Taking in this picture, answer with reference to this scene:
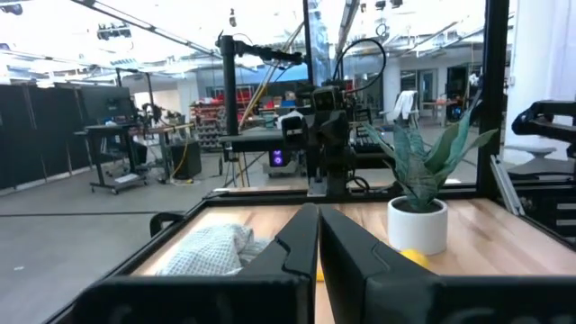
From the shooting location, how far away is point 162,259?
53.2 centimetres

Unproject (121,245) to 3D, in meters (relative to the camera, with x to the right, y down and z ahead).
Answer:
(-1.295, 0.618, 2.220)

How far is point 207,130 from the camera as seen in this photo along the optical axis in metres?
4.07

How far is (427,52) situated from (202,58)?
3.63 metres

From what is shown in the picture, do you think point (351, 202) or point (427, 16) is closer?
point (351, 202)

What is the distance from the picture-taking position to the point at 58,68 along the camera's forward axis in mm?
4344

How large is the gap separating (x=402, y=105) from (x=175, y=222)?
4272 mm

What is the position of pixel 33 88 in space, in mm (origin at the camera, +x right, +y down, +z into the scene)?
(-3292, -975, 3695)

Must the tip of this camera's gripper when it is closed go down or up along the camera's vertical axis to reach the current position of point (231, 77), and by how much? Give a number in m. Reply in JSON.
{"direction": "up", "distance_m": 0.342}

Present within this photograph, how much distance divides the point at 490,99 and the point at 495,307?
754 mm

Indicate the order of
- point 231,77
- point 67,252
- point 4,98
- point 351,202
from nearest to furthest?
point 351,202, point 231,77, point 67,252, point 4,98

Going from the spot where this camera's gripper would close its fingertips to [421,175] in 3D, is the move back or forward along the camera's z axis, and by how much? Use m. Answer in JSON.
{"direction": "forward", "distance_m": 0.360}

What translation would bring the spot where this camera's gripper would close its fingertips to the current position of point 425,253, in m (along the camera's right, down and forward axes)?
(0.214, 0.128, 0.372)

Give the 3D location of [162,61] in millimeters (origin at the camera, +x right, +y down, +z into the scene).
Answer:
(-2174, -1748, 4913)

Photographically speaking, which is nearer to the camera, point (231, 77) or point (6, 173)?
point (231, 77)

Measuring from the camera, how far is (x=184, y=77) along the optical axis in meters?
4.88

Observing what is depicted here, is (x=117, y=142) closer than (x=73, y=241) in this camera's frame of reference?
No

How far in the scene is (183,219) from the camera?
672mm

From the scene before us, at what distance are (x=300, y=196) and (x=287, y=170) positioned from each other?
9.132 ft

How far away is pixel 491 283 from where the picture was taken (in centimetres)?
3.5

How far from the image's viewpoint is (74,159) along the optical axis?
4.13 metres

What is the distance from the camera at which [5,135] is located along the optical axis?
3505 mm

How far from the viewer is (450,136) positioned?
467mm

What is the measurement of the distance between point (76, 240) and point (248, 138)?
214.6 centimetres

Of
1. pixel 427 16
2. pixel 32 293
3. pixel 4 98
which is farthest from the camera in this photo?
pixel 427 16

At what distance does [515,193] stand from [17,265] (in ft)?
9.47

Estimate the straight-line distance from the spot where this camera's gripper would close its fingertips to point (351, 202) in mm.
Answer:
645
